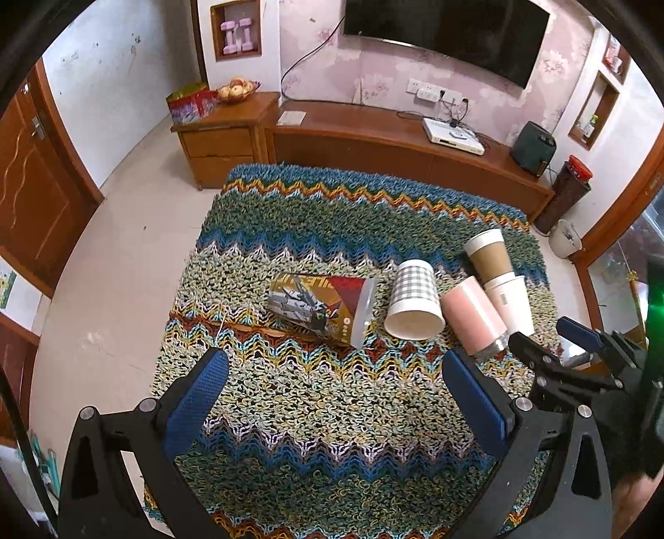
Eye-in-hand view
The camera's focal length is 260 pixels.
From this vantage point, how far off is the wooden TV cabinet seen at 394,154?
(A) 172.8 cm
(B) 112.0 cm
(B) 112.0 cm
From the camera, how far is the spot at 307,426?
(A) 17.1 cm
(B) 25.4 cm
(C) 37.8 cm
(B) 25.4 cm
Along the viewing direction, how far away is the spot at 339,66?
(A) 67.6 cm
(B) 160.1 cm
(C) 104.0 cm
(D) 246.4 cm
(C) 104.0 cm
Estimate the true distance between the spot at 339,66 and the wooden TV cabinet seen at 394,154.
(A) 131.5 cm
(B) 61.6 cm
(B) 61.6 cm
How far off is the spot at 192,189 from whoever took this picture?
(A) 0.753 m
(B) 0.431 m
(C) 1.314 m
(C) 1.314 m
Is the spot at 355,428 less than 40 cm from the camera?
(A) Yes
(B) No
(A) Yes
